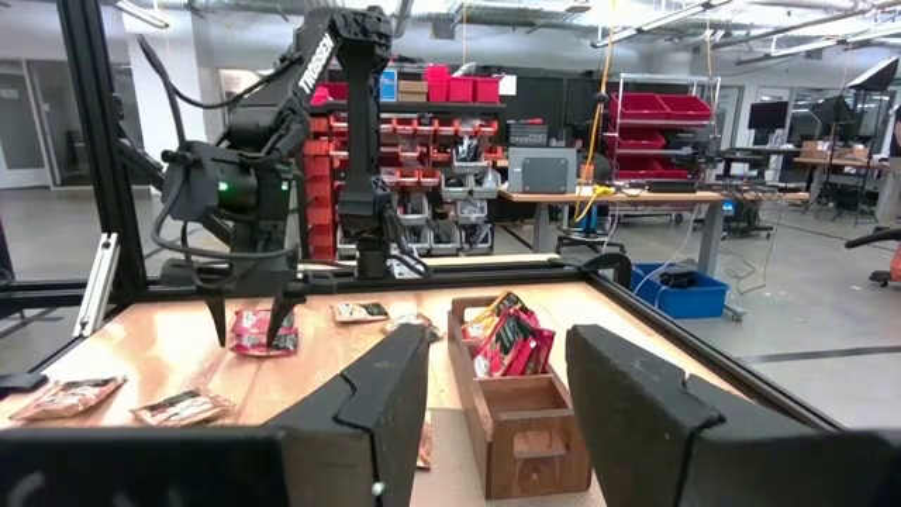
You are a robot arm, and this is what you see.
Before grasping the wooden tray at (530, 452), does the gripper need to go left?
No.
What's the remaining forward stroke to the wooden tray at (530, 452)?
6.3 in.
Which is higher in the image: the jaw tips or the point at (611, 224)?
The point at (611, 224).
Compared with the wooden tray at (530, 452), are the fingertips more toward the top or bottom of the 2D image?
Top.
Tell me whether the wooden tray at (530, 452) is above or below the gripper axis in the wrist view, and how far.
Down by 7.6 in.
